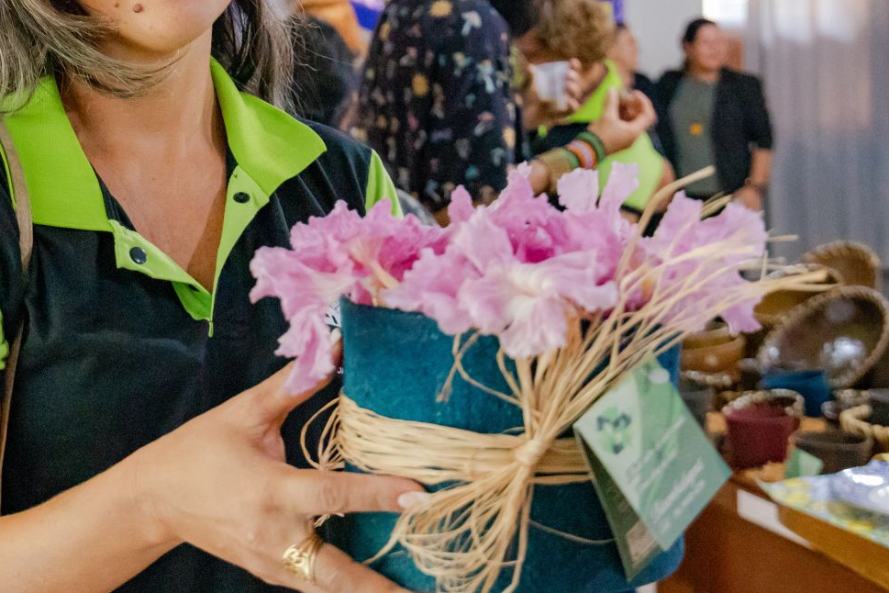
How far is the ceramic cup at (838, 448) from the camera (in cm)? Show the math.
Edges: (796, 448), (872, 442)
Physical size ≈ 11.9 cm
Size in pixels = √((872 - 796)² + (448 - 442)²) = 76 px
Focal length ≈ 1240 px
Distance from the camera = focal length × physical size / size in pixels = 1240 × 11.9 / 76 = 194.2 cm
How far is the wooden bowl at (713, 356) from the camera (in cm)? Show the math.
Edges: (682, 353), (744, 352)
Physical size ≈ 12.4 cm
Size in pixels = √((744 - 682)² + (353 - 352)²) = 62 px
Distance from the camera = focal length × physical size / size in pixels = 1240 × 12.4 / 62 = 248.0 cm
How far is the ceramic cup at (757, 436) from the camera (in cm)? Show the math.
Edges: (725, 422), (797, 422)
Physical size ≈ 11.6 cm
Size in pixels = 797 - 725 = 72 px
Distance from the camera = focal length × physical size / size in pixels = 1240 × 11.6 / 72 = 199.8 cm
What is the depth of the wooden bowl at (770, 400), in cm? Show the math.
Edges: (722, 408), (804, 414)
Physical size ≈ 14.5 cm
Size in pixels = √((804 - 722)² + (414 - 408)²) = 82 px
Distance from the camera = focal length × physical size / size in pixels = 1240 × 14.5 / 82 = 219.3 cm
